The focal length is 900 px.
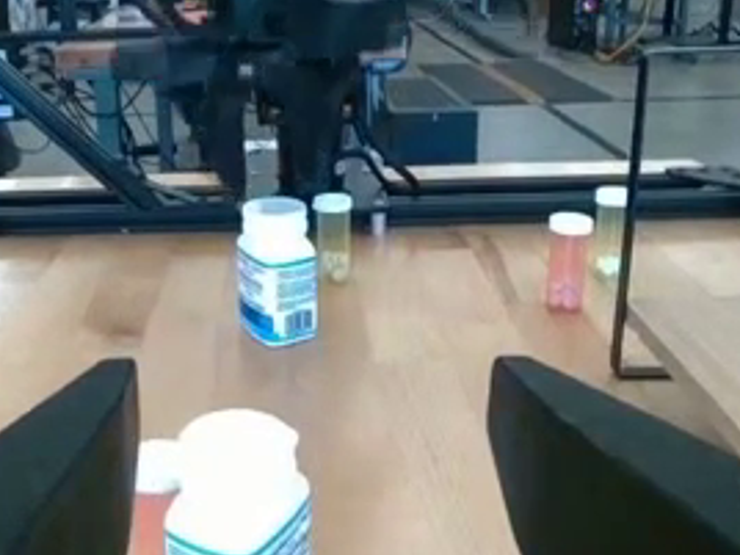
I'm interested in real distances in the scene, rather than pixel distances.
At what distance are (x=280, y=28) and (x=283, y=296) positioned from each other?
6.38 inches

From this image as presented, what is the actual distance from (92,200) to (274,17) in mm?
388

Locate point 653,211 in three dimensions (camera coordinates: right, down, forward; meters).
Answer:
(0.236, -0.057, 0.791)

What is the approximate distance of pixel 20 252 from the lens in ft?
2.308

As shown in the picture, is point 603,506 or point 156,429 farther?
point 156,429

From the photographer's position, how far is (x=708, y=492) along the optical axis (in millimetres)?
75

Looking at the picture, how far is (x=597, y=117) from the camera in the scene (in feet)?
12.470

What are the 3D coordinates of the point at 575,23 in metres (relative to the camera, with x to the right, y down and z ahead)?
(1.049, -1.325, 4.746)

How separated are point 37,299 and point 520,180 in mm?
461

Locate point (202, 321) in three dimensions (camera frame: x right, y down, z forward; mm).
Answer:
(-112, 29, 582)

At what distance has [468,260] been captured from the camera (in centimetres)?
69.7

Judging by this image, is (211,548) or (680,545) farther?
(211,548)

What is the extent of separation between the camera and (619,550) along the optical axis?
0.280 feet

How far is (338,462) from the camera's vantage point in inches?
16.94

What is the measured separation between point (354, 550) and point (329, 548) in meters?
0.010

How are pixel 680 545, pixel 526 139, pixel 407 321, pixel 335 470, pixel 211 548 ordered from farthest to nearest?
1. pixel 526 139
2. pixel 407 321
3. pixel 335 470
4. pixel 211 548
5. pixel 680 545

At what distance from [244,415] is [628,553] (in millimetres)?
239

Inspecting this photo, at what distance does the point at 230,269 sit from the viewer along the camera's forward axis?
672mm

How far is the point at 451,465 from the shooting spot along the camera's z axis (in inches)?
16.97

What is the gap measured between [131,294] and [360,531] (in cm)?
31.1

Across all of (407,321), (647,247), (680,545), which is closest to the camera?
(680,545)

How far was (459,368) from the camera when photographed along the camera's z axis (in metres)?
0.527
